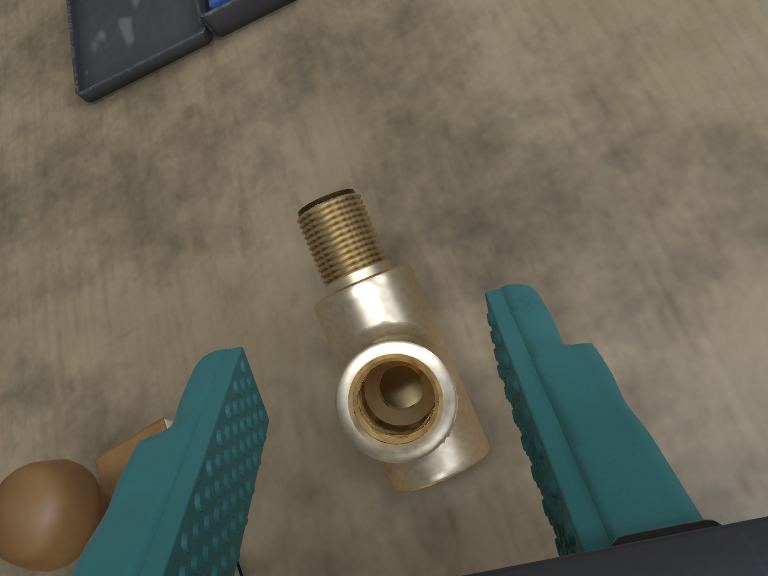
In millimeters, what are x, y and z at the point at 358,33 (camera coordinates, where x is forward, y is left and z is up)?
(297, 11, 108)

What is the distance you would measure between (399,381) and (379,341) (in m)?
0.056

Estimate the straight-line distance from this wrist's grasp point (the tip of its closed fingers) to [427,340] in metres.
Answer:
0.047

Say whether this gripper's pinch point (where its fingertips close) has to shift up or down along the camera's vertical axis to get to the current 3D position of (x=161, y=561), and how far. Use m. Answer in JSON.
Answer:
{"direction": "down", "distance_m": 0.021}

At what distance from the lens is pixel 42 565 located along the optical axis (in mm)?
178

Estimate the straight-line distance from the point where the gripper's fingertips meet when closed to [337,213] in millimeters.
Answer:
63

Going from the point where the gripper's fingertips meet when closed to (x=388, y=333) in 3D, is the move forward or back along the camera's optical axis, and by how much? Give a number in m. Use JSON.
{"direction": "forward", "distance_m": 0.040}

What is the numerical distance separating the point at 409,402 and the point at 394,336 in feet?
0.149

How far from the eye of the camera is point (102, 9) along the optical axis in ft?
1.162

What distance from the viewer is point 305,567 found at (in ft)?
0.741

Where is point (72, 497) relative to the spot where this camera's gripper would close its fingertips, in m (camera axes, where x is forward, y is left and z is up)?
(0.027, 0.077, -0.038)

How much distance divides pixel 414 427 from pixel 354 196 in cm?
7.0

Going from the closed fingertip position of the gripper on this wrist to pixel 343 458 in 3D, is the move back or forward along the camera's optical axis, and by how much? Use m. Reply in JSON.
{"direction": "forward", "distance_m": 0.082}

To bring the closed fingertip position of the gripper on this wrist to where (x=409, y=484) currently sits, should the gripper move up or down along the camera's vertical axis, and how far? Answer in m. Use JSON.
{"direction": "down", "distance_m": 0.040}

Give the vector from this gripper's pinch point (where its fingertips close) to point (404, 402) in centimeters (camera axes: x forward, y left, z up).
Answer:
(6.9, -0.9, -2.1)

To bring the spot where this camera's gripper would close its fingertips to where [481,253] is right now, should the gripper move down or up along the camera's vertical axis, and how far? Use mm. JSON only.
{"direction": "up", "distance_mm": 27}

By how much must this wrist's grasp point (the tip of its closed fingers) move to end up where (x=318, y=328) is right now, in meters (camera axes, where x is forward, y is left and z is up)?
(0.103, 0.021, 0.000)

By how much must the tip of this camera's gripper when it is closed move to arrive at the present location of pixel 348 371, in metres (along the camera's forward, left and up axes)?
(0.016, 0.006, -0.005)

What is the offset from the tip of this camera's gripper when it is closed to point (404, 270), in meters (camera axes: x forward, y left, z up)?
(0.050, -0.008, 0.020)

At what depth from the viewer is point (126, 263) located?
0.295 meters
